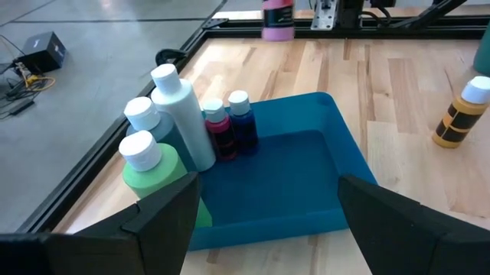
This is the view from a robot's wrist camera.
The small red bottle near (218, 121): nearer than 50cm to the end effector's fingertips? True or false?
True.
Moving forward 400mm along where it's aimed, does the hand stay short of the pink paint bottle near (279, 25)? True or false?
False.
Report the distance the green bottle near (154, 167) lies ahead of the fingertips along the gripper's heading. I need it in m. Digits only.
0.090
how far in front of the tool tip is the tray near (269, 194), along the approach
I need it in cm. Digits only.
19.2
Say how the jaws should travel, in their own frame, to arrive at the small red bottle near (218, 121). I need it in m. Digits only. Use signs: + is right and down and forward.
[-0.048, 0.034, 0.218]
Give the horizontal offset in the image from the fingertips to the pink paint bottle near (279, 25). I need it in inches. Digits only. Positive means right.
0.9
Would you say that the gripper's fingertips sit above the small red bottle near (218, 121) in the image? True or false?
False.
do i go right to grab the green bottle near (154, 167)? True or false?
False.
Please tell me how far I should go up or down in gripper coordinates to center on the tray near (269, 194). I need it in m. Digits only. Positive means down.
0.128
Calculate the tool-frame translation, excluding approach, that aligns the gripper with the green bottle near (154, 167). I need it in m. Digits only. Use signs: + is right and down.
[-0.088, 0.037]
